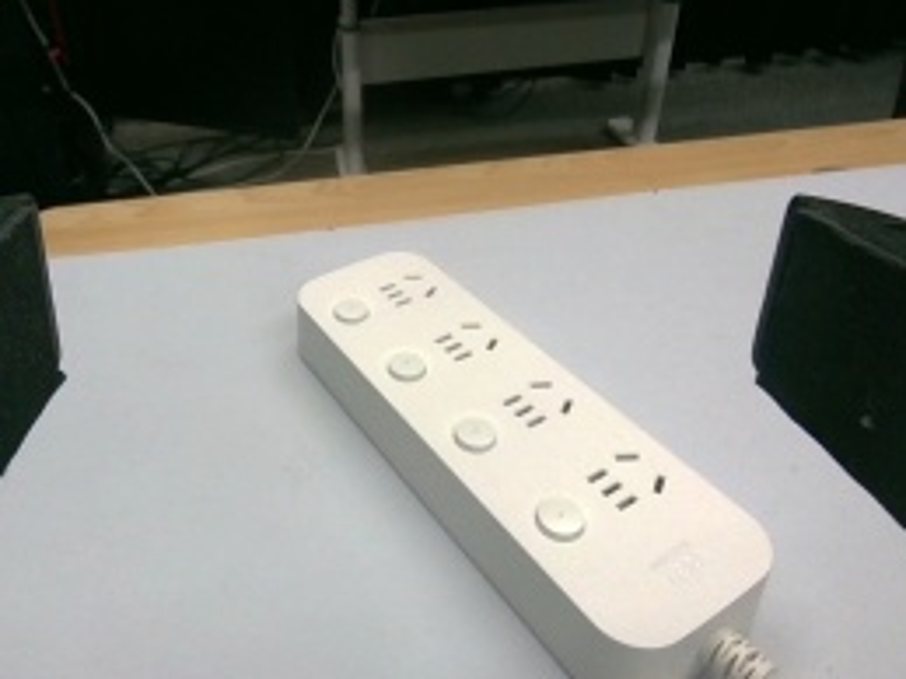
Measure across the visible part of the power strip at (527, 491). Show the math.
Actual span ≈ 7.5 cm
Edge pixels: (474, 558), (602, 400)
Apparent span = √((602 − 474)² + (558 − 400)²) = 203 px
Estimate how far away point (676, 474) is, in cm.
25.3
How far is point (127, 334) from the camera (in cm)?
37.8
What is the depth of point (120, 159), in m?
2.18
